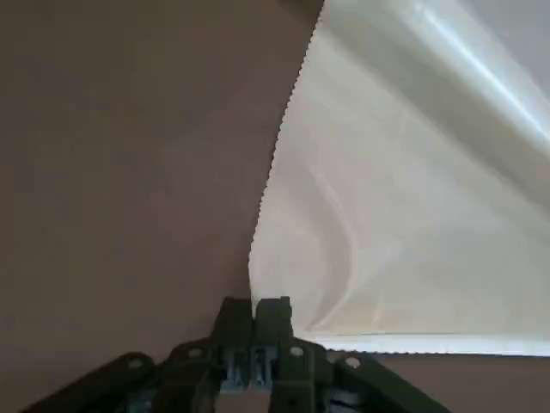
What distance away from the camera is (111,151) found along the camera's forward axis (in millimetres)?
206

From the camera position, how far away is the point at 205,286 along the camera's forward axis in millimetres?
204

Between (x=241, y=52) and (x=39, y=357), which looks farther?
(x=241, y=52)

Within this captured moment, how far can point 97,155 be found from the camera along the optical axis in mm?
204

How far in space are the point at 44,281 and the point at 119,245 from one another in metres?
0.043

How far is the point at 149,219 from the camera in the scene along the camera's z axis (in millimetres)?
204

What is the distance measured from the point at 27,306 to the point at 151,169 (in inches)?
4.04

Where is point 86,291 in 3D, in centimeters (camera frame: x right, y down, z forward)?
(-11.0, 4.7, 19.0)

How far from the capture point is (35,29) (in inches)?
8.21

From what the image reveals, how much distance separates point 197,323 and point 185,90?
15.1 centimetres

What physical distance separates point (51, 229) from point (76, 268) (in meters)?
0.027

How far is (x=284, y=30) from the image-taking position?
24.8 cm

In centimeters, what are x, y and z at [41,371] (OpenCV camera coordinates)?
(-12.8, 8.7, 17.8)

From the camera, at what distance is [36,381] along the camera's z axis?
17.7 cm

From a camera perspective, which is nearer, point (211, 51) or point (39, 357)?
point (39, 357)

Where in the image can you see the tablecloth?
[403,207]

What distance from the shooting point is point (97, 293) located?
0.191 meters
